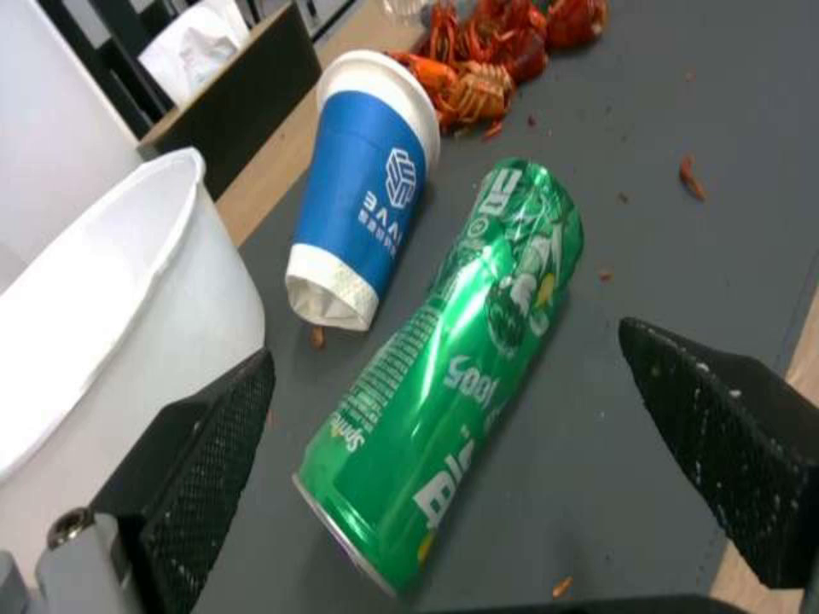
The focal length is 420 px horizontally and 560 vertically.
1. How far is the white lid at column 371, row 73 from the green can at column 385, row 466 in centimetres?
18.9
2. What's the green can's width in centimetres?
5.2
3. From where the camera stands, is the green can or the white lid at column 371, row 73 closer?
green can
